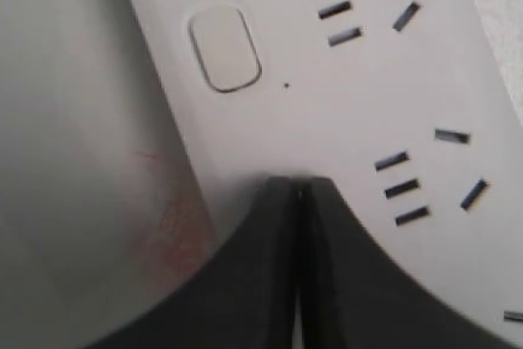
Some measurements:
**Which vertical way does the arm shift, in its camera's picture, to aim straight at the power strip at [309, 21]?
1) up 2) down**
1

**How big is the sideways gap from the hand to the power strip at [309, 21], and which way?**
Right: 0.3 cm.

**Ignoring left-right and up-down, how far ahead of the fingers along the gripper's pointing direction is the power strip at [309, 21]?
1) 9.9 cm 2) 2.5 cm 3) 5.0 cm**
2

